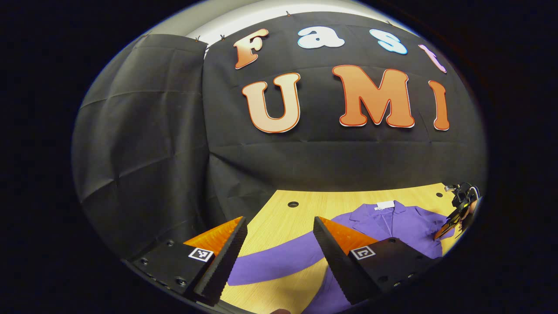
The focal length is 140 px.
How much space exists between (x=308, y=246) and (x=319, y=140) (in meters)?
0.53

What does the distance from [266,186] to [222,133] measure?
491mm

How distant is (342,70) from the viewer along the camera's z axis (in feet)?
1.55

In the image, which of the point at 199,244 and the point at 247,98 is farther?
the point at 247,98

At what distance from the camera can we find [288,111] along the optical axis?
659 millimetres

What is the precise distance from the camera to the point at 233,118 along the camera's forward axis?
77.9 cm

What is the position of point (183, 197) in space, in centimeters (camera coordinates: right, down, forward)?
(-55.1, 24.7, 63.5)

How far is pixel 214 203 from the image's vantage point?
0.90 m

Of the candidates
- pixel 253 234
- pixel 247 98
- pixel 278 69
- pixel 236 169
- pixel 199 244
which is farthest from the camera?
pixel 236 169

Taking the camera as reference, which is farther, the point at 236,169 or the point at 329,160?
the point at 236,169

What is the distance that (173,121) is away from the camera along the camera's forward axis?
0.57 m

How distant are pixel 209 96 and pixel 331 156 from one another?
0.85 metres

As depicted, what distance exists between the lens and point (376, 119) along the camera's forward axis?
19.73 inches

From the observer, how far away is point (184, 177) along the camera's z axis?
25.79 inches

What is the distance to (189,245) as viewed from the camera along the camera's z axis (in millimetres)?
69

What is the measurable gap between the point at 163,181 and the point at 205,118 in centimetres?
52.3

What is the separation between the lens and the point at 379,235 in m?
0.36

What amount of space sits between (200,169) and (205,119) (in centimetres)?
37.2

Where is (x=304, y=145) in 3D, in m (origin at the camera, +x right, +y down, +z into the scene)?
(0.129, -0.084, 0.699)

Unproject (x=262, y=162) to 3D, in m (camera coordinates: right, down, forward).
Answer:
(-0.103, 0.021, 0.835)

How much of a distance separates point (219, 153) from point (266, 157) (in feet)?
1.10

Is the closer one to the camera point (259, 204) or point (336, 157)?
point (336, 157)

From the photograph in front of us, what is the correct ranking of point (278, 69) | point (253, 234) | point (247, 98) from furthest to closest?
point (247, 98)
point (278, 69)
point (253, 234)
